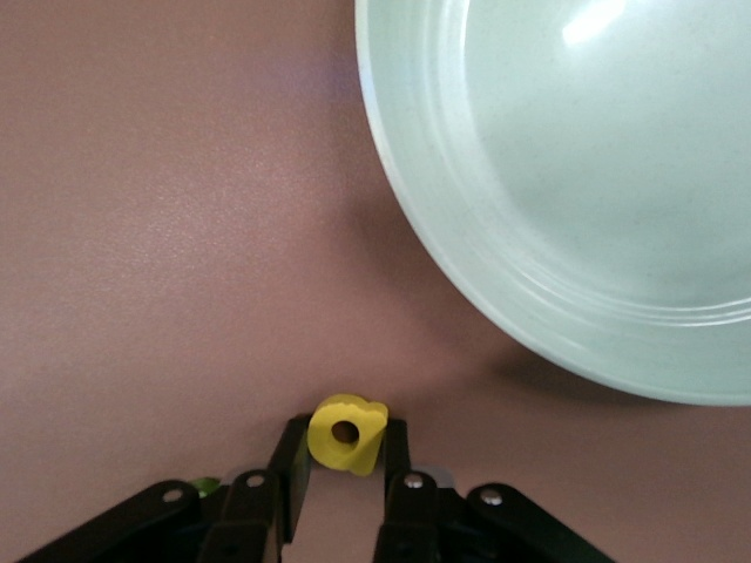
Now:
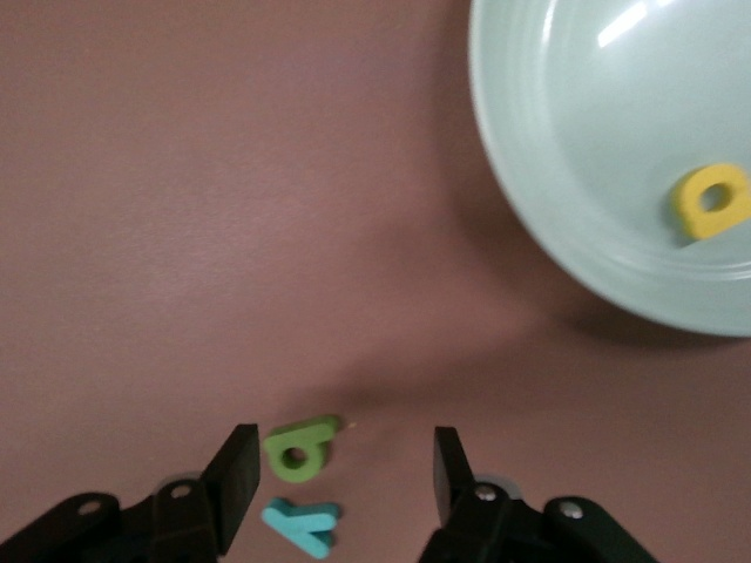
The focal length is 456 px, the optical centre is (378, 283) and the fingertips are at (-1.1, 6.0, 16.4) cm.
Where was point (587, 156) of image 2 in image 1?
[523, 169]
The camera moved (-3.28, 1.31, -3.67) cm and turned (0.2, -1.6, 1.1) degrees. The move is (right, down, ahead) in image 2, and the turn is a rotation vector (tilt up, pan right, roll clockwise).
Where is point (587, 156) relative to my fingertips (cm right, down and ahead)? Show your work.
Same point in image 1: (523, 169)
Lens distortion: small
With the camera's turn undone = (523, 169) rotated by (-0.2, 1.6, -1.1) degrees = (535, 167)
Parallax in x = 535 − 587 = -52 px
Pixels from centre = 535 − 378 = 157 px
Depth = (focal length × move right − pixels from centre × move ahead) / parallax = (456 × (-3.28) − 157 × (-3.67)) / (-52) = (-1495.68 − (-576.19)) / (-52) = -919.49 / (-52) = 17.7 cm
Right of the camera = (x − centre x) × depth / focal length = (587 − 378) × 17.7 / 456 = 8.1 cm
Down from the camera = (y − centre y) × depth / focal length = (156 − 283) × 17.7 / 456 = -4.9 cm
From the fingertips = (right, down, depth) − fingertips = (8.1, -4.9, 17.7) − (-1.1, 6.0, 16.4) = (9.2, -10.9, 1.3) cm
Between the fingers? no
